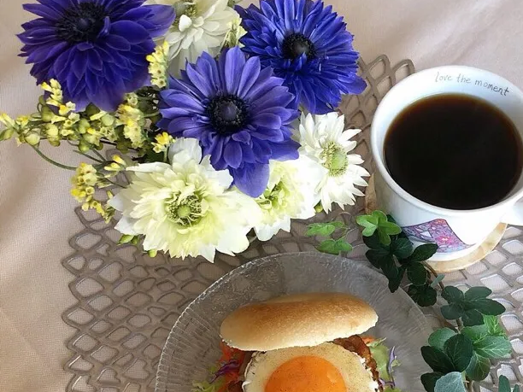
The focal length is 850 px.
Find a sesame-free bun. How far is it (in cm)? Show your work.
Location: (296, 320)
Edge pixels: (220, 330), (374, 312)
Apparent size = sqrt((374 - 220)^2 + (330 - 312)^2) = 155 px
Actual size ≈ 9.1 cm
Depth = focal length * actual size / apparent size = 850 * 9.1 / 155 = 49.9 cm
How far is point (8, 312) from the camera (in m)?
0.557
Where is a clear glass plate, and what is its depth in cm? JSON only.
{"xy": [204, 352], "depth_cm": 55.6}
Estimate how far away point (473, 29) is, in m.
0.616
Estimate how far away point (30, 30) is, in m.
0.410
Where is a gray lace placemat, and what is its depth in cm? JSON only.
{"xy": [165, 287], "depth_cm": 55.9}
